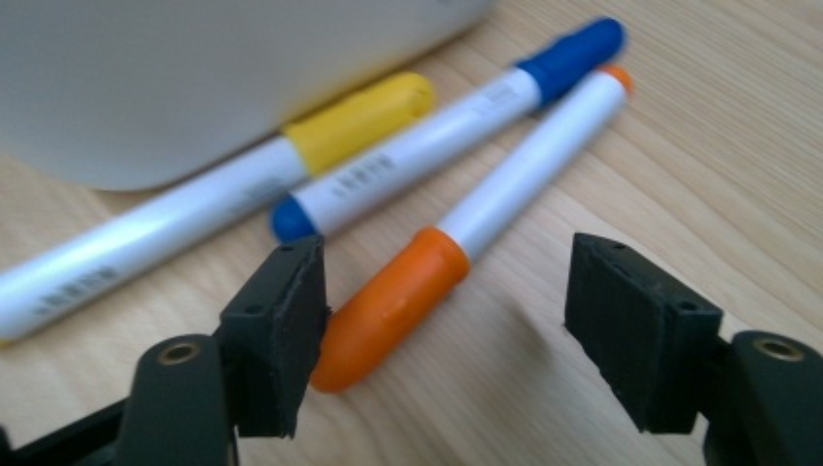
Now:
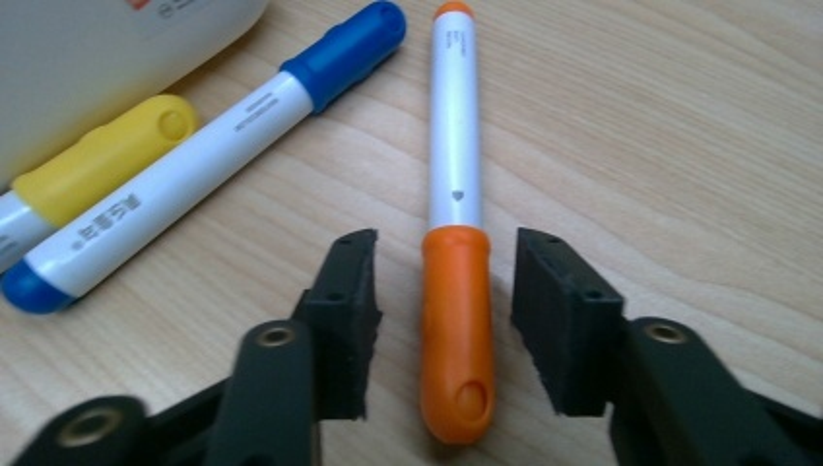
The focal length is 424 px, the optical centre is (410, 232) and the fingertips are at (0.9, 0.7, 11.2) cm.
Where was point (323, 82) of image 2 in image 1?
[554, 88]
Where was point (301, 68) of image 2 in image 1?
[538, 70]
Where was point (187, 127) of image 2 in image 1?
[428, 106]
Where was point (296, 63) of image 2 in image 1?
[532, 64]
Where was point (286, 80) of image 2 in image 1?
[523, 79]
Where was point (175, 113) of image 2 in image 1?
[421, 92]
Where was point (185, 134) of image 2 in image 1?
[425, 113]
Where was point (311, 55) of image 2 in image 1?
[547, 59]
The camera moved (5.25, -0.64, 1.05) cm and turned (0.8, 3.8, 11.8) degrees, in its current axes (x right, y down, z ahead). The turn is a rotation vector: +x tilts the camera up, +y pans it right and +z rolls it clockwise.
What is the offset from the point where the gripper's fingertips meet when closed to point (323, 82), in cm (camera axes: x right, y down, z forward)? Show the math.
Match in image 1: (554, 88)
Lens distortion: small
With the camera's turn undone = (554, 88) rotated by (-0.8, -3.8, -11.8) degrees = (492, 74)
Disparity in x = 492 − 323 = 169 px
Pixels from centre = 492 − 410 = 82 px
Depth = (focal length × move right − pixels from centre × move ahead) / disparity = (424 × 5.25 − 82 × 1.05) / 169 = (2226 − 86.1) / 169 = 2139.9 / 169 = 12.7 cm
Right of the camera = (x − centre x) × depth / focal length = (323 − 410) × 12.7 / 424 = -2.6 cm
Down from the camera = (y − centre y) × depth / focal length = (82 − 232) × 12.7 / 424 = -4.5 cm
From the fingertips = (right, down, depth) − fingertips = (-2.6, -4.5, 12.7) − (0.9, 0.7, 11.2) = (-3.5, -5.2, 1.5) cm
Between the fingers? no
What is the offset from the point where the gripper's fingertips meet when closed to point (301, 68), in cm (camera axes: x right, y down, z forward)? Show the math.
Match in image 1: (538, 70)
Lens distortion: small
With the camera's turn undone = (538, 70) rotated by (-0.8, -3.8, -11.8) degrees = (473, 60)
Disparity in x = 473 − 301 = 172 px
Pixels from centre = 473 − 410 = 63 px
Depth = (focal length × move right − pixels from centre × move ahead) / disparity = (424 × 5.25 − 63 × 1.05) / 172 = (2226 − 66.15) / 172 = 2159.85 / 172 = 12.6 cm
Right of the camera = (x − centre x) × depth / focal length = (301 − 410) × 12.6 / 424 = -3.2 cm
Down from the camera = (y − centre y) × depth / focal length = (68 − 232) × 12.6 / 424 = -4.9 cm
From the fingertips = (right, down, depth) − fingertips = (-3.2, -4.9, 12.6) − (0.9, 0.7, 11.2) = (-4.1, -5.6, 1.4) cm
Between the fingers? no
